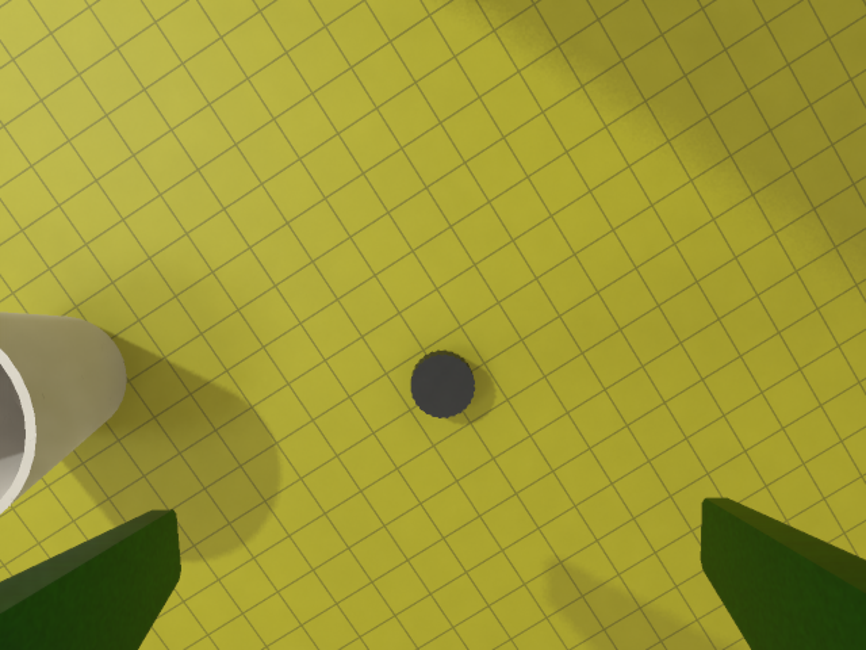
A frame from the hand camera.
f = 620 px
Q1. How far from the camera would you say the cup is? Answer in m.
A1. 0.191

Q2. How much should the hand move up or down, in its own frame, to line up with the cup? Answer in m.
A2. up by 0.015

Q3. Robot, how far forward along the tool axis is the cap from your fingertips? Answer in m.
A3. 0.115

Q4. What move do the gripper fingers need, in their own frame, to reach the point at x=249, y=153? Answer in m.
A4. left by 0.075 / up by 0.096 / forward by 0.126

